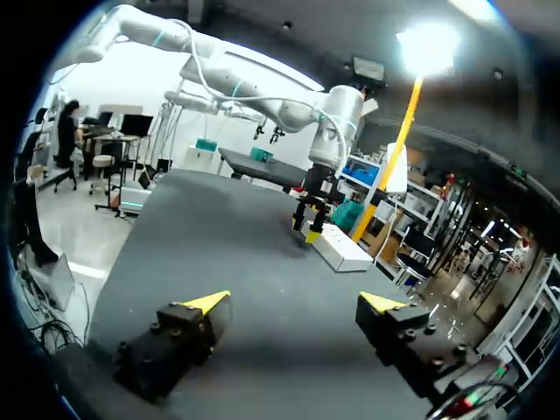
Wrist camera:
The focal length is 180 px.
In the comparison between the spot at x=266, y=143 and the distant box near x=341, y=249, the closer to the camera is the distant box near x=341, y=249.
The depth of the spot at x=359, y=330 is 10.9 in.
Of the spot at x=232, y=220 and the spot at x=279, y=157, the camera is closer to the spot at x=232, y=220.
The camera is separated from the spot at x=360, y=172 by 117.6 in.
